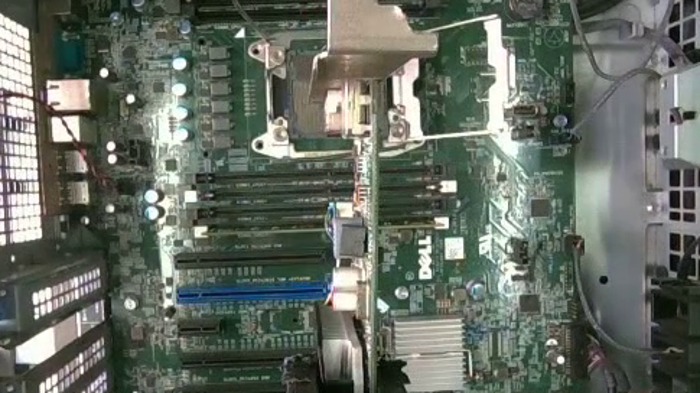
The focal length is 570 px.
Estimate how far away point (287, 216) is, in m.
0.341
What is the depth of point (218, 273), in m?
0.344
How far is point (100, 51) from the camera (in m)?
0.337
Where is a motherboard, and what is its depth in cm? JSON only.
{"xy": [269, 195], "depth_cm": 34.0}
